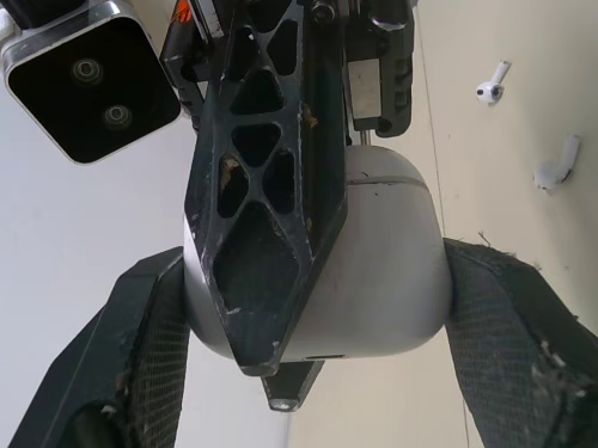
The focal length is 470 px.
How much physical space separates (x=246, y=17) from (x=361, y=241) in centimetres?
5.1

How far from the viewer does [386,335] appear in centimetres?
8.7

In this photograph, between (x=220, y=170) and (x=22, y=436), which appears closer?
(x=22, y=436)

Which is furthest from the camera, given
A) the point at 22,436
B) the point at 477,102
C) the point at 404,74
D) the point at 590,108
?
the point at 477,102

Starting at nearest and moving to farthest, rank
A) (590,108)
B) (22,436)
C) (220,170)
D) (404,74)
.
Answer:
(22,436) → (220,170) → (404,74) → (590,108)

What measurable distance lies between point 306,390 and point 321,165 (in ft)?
0.155

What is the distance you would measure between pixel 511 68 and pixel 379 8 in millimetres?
306

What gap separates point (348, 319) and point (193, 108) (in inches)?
2.92

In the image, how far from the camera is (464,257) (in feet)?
0.296

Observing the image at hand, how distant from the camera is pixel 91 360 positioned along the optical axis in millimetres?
64

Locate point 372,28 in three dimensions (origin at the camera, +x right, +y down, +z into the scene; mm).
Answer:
(17, -45, 107)

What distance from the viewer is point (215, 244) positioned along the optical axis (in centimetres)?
7.3

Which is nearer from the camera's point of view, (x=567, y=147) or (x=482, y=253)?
(x=482, y=253)

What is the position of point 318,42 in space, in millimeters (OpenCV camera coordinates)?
(4, -35, 89)

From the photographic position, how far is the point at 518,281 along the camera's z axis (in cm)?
7.7

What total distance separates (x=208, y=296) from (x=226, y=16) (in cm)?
6.3

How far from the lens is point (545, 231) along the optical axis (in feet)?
0.912

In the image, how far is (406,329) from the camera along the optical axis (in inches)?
3.44

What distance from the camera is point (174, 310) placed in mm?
86

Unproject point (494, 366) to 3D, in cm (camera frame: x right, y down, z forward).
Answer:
(3.1, 2.3, 7.7)

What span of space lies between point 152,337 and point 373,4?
0.281 ft

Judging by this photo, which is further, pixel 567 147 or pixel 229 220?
pixel 567 147

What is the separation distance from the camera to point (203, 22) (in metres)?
0.107
